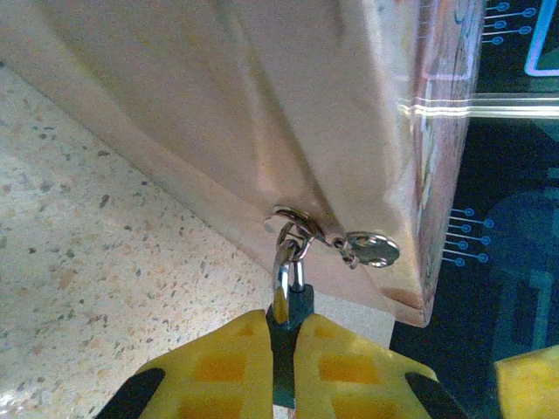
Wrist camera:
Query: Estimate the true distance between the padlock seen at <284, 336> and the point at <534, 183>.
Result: The 3D distance between the padlock seen at <284, 336> and the point at <534, 183> comes to 0.801 metres.
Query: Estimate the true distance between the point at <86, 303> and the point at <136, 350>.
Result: The 3D distance between the point at <86, 303> and the point at <136, 350> comes to 0.031 metres.
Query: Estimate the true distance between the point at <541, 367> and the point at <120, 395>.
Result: The 3D distance between the point at <541, 367> and the point at <120, 395> comes to 0.182 metres.
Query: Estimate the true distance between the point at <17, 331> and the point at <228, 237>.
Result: The 3D distance between the point at <17, 331> and the point at <228, 237> comes to 0.082 metres.
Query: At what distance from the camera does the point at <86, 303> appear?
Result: The point at <86, 303> is at a depth of 0.103 metres.
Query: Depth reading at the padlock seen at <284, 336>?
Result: Measured from the camera, the padlock seen at <284, 336> is 0.083 metres away.
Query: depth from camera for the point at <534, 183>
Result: The distance between the camera and the point at <534, 183> comes out to 0.686 metres.
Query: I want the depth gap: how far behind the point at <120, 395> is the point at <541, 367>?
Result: From the viewpoint, the point at <541, 367> is farther than the point at <120, 395> by approximately 0.100 metres.
